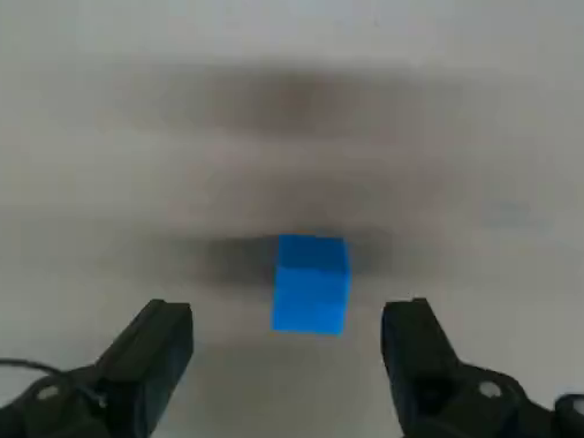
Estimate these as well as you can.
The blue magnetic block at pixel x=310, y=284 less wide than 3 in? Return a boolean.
true
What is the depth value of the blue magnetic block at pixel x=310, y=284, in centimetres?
It's 20.8 cm away.
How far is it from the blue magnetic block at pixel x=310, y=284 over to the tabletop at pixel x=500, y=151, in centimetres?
roughly 11.9 cm
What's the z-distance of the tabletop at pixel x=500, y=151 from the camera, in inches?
I'd estimate 9.1 in.
